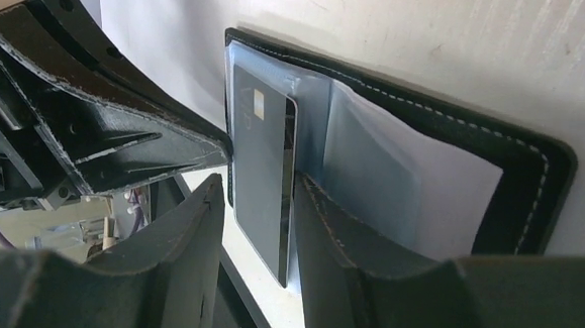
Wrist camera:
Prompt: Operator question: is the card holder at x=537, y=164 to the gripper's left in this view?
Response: No.

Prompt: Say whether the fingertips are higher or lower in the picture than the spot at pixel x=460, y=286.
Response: Higher.

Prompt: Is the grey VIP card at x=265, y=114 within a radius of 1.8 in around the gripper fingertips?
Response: Yes.

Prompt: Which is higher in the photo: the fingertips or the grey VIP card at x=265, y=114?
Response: The grey VIP card at x=265, y=114.

